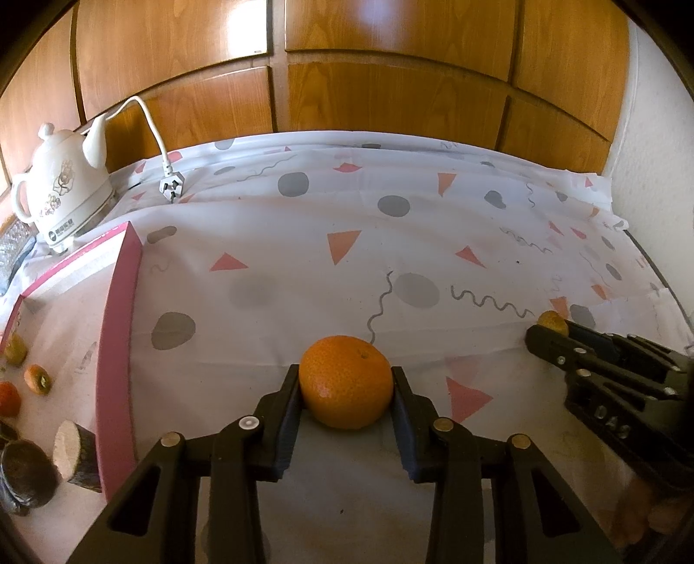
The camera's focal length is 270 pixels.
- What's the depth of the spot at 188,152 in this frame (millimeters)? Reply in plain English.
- The range from the camera to the spot at 188,152 is 294 mm.
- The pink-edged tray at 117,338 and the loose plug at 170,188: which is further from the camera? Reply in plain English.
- Of the pink-edged tray at 117,338 and the loose plug at 170,188, the one sitting further away is the loose plug.
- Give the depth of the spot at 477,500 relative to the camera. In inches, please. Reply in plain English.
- From where the picture was taken, the spot at 477,500 is about 1.7 in away.
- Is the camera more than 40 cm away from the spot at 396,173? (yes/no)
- No.
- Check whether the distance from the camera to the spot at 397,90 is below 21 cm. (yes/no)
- No.
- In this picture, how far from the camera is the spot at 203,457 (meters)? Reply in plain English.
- Measured from the camera, the spot at 203,457 is 0.062 m away.
